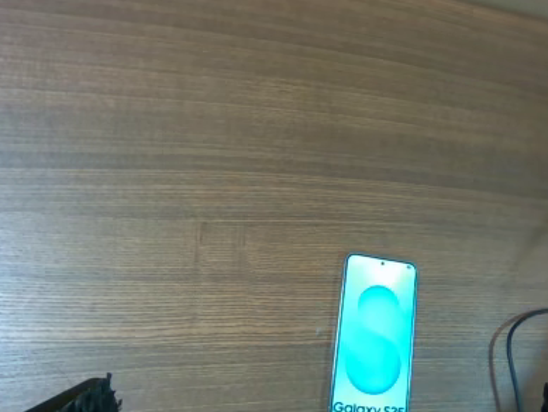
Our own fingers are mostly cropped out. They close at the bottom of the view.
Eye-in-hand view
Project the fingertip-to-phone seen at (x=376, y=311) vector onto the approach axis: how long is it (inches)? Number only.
10.7
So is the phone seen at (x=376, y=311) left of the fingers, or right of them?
right
